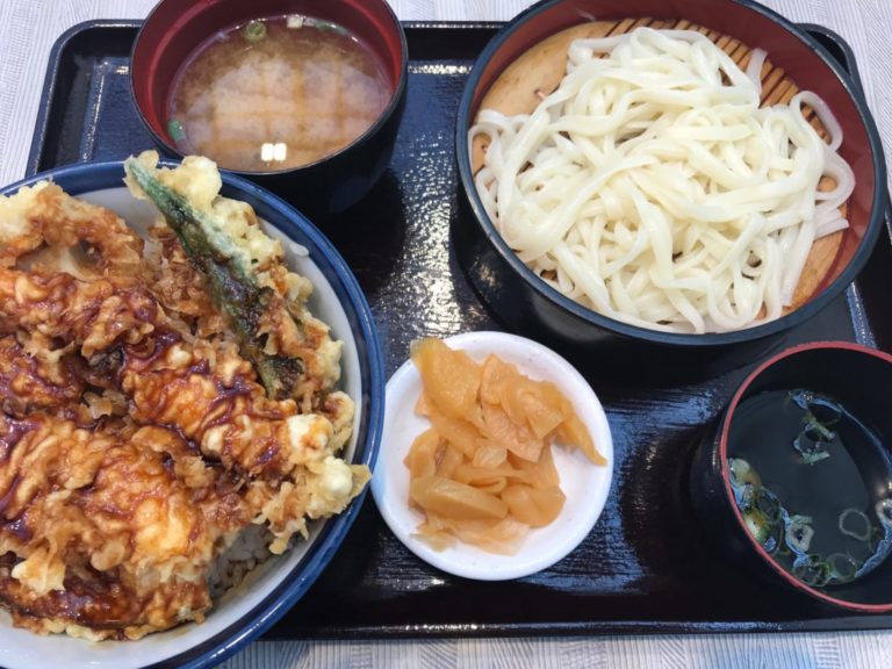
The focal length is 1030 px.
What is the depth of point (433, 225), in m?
0.488
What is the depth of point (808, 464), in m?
0.435
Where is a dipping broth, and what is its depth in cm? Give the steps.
Pixel: (277, 94)
Endpoints: (167, 117), (386, 76)
Size in pixels = √((386 - 167)² + (117 - 76)²) = 223 px
Actual size ≈ 10.1 cm
Depth = focal length · actual size / size in pixels = 1030 · 10.1 / 223 = 46.7 cm
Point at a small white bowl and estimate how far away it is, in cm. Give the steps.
Pixel: (567, 462)
Endpoints: (376, 467), (611, 460)
Size in pixels = √((611 - 376)² + (467 - 460)²) = 235 px
Actual size ≈ 9.8 cm
Depth = focal length · actual size / size in pixels = 1030 · 9.8 / 235 = 43.0 cm
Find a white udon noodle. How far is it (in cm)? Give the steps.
Pixel: (664, 185)
Endpoints: (469, 139), (846, 223)
Size in pixels = √((846 - 469)² + (223 - 139)²) = 386 px
Actual size ≈ 17.2 cm
Depth = focal length · actual size / size in pixels = 1030 · 17.2 / 386 = 45.9 cm
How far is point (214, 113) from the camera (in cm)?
46.4
